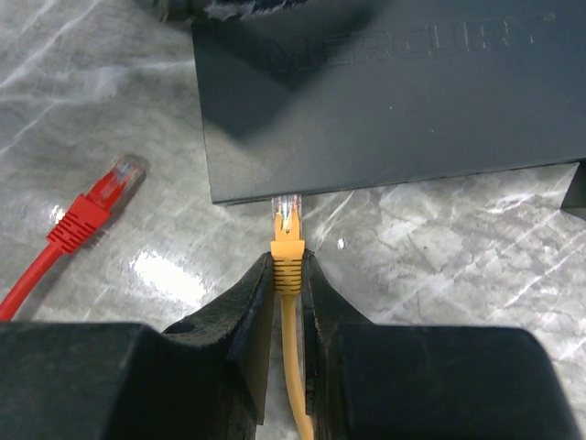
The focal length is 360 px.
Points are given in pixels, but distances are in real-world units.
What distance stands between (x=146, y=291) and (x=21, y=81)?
4.02 inches

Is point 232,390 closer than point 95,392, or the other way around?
point 95,392

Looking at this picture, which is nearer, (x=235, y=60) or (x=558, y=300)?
(x=235, y=60)

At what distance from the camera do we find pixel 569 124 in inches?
5.21

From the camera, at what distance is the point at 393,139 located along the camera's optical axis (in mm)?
132

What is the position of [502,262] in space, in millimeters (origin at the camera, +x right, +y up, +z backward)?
(89, -20, -157)

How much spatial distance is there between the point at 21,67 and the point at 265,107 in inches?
4.21

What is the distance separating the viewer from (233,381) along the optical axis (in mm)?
65

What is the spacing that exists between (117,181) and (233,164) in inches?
1.86

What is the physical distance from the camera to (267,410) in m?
0.152

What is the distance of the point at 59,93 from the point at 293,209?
11.0 centimetres

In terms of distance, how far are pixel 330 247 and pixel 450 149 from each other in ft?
0.199

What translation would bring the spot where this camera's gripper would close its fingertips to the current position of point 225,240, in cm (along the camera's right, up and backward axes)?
(-2.6, 0.9, -0.3)

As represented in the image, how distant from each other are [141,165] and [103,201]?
0.83 inches

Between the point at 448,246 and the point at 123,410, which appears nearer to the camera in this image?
the point at 123,410

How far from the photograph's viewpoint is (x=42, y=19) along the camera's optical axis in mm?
149

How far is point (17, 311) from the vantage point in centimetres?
14.8

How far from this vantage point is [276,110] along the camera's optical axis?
13.3 cm

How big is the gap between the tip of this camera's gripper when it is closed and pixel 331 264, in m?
0.020

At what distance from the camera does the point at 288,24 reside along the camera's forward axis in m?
0.132

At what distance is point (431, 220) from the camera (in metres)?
0.156

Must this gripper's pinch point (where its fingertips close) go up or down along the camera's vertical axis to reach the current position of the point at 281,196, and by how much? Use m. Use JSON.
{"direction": "up", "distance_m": 0.027}

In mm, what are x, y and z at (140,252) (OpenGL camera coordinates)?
(-67, -14, -150)

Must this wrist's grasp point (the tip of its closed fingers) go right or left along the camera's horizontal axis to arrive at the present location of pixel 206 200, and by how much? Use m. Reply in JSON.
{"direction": "left", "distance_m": 0.034}

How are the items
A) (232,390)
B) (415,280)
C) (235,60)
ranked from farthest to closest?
1. (415,280)
2. (235,60)
3. (232,390)

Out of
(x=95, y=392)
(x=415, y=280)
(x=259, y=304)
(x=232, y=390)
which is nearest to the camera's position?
(x=95, y=392)

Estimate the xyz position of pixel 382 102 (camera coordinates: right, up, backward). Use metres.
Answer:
(0.030, 0.042, -0.132)
